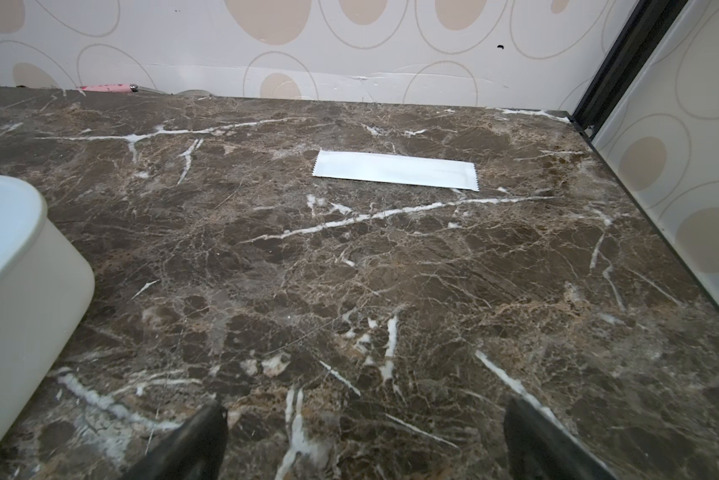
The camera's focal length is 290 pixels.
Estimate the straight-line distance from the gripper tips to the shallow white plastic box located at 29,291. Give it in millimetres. It measures 172 mm.
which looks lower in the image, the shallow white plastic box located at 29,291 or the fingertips In the image, the fingertips appear lower than the shallow white plastic box located at 29,291.
